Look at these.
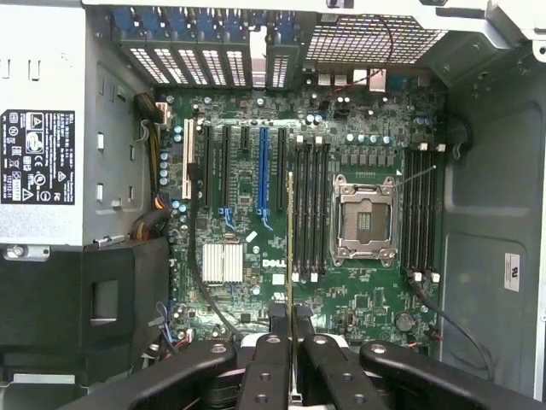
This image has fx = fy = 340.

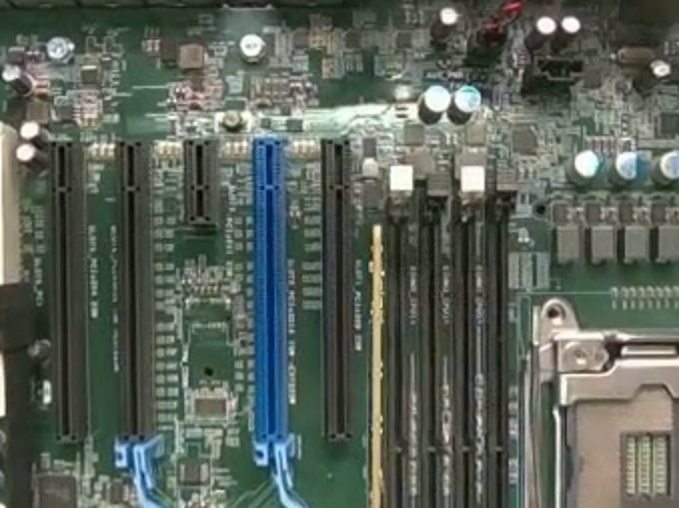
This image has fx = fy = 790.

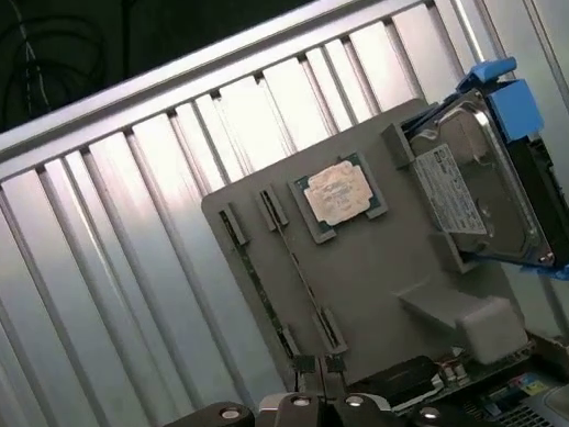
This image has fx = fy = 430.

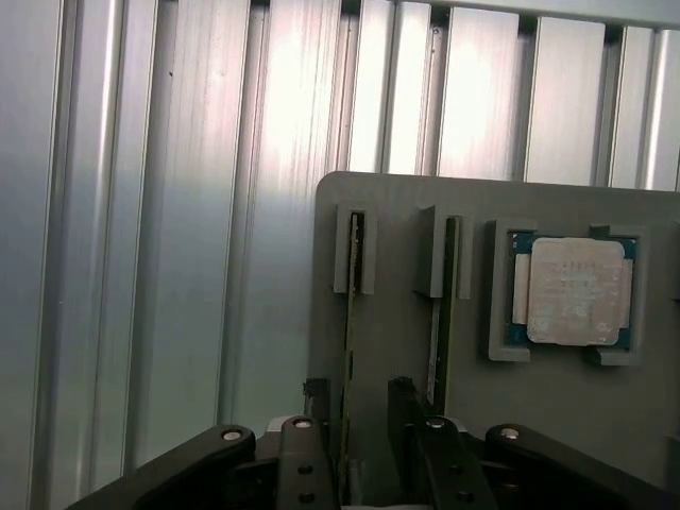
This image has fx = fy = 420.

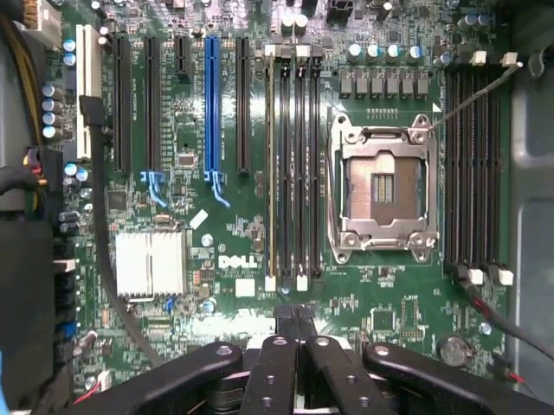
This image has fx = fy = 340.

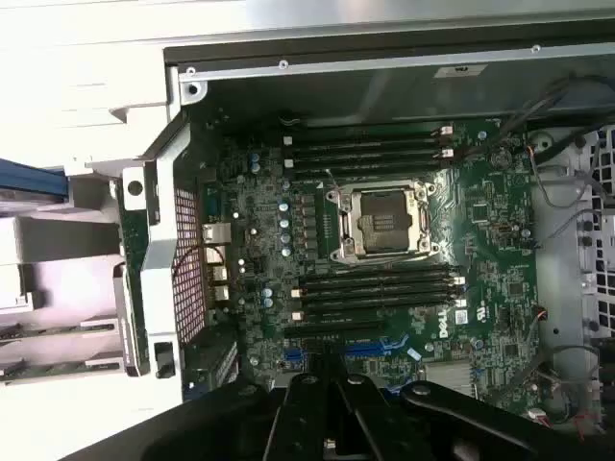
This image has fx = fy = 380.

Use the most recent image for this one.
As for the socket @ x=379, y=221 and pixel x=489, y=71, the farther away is the socket @ x=379, y=221.
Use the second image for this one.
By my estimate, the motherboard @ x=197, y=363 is 24.2 cm from the camera.
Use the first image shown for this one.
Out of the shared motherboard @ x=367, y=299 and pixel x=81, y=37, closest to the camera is pixel x=81, y=37.
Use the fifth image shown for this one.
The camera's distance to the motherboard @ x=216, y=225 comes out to 23.6 cm.
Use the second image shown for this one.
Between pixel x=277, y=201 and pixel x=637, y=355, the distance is 12.0 cm.
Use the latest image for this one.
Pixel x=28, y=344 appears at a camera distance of 36.2 cm.
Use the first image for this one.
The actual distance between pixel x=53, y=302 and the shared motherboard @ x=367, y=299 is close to 30.6 cm.
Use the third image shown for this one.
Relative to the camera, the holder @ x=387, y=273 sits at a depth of 35.4 cm.
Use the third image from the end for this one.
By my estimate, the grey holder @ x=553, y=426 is 18.0 cm from the camera.
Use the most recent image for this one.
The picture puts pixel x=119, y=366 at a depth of 34.5 cm.
